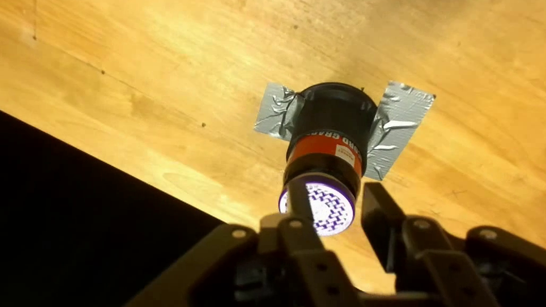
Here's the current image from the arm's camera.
more distant: the orange-red label or pixel <409, 109>: Pixel <409, 109>
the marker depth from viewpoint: Not in frame
